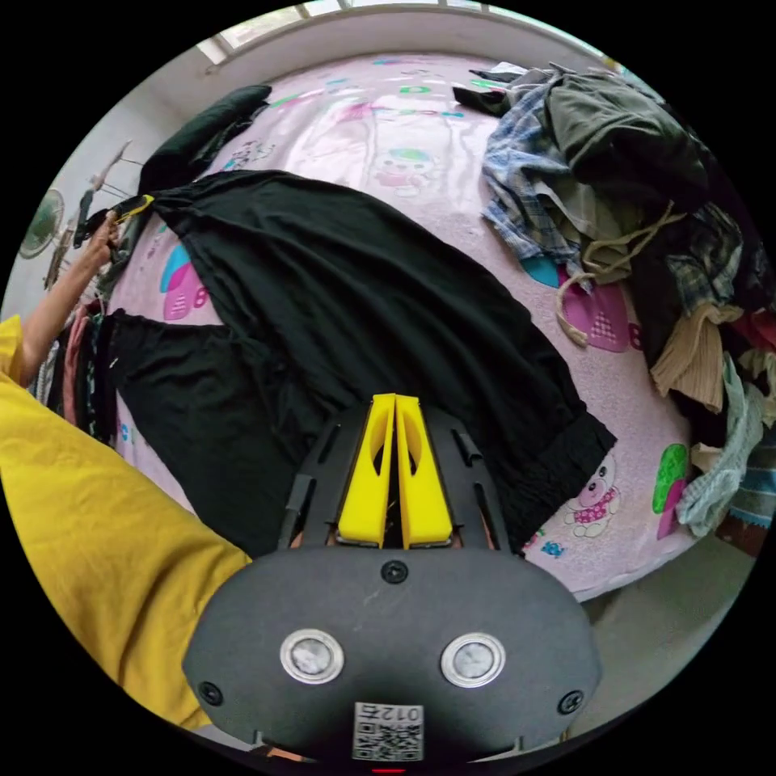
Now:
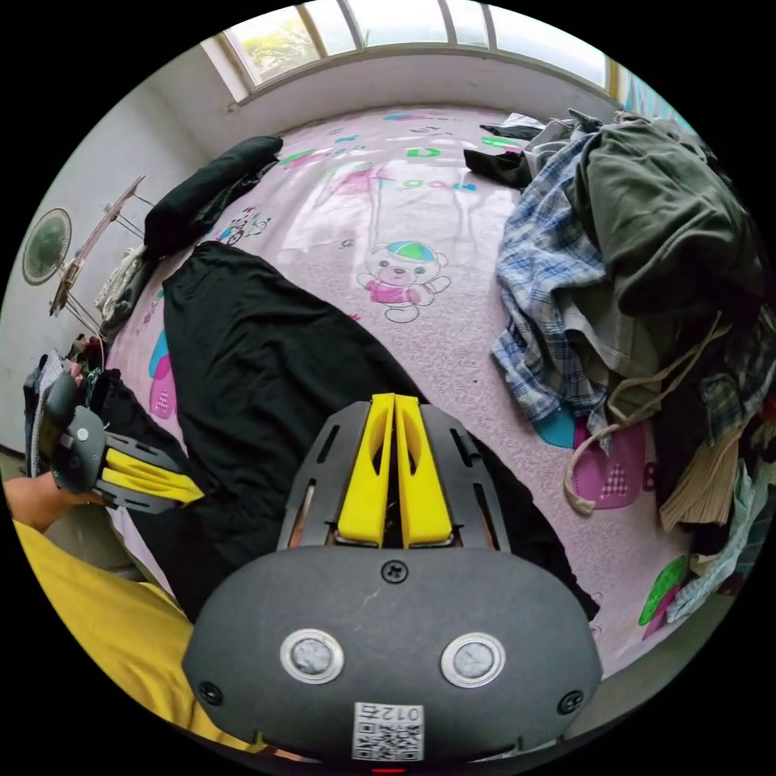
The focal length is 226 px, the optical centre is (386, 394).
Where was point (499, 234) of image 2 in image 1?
[485, 145]
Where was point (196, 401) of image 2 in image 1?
[216, 285]
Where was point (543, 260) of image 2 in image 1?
[516, 154]
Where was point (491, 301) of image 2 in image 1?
[480, 185]
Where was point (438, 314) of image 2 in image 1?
[436, 191]
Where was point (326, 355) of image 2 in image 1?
[345, 219]
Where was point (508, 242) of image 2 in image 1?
[491, 149]
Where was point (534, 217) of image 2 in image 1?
[512, 134]
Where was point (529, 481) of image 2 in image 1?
[525, 305]
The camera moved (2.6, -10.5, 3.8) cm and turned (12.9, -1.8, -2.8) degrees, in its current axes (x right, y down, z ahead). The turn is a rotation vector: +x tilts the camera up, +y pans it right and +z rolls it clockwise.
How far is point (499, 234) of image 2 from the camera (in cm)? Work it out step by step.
In image 1: (485, 145)
Lens distortion: too large to triangulate
Estimated depth ~ 21.9 cm
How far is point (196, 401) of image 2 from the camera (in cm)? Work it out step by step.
In image 1: (216, 285)
Lens distortion: too large to triangulate
Estimated depth ~ 21.8 cm
